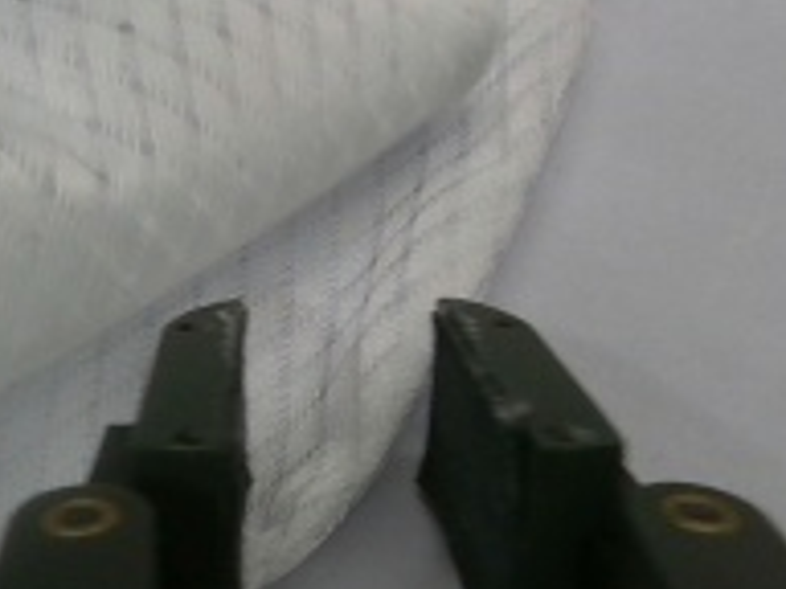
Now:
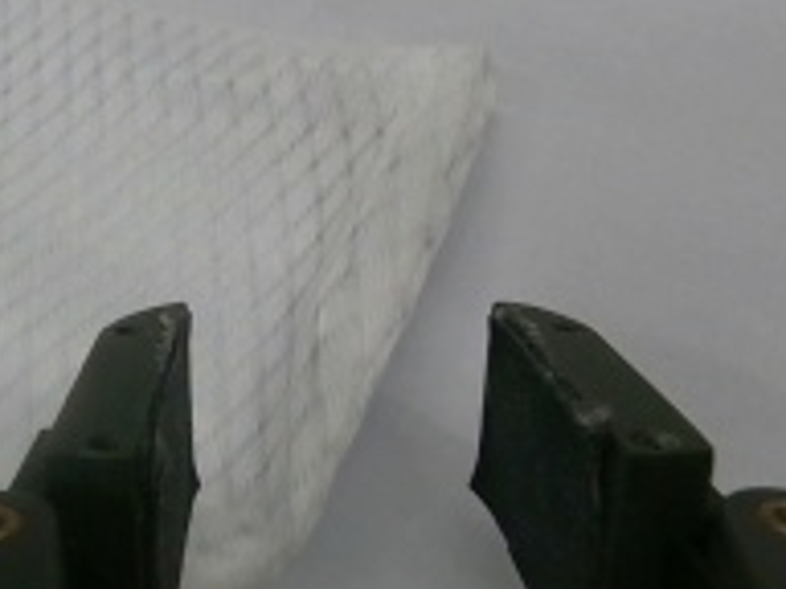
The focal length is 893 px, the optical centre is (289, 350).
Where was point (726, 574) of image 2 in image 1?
on the gripper
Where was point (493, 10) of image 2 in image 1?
out of view
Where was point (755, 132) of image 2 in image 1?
out of view
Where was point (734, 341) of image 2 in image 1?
out of view
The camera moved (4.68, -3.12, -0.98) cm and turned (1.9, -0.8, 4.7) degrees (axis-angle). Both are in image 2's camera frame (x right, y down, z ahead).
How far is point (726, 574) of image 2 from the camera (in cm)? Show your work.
Match in image 1: it moves with the camera, so can't triangulate
Depth ~ 6.6 cm
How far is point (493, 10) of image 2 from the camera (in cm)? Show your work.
Match in image 1: out of view, so can't triangulate
Depth ~ 16.7 cm
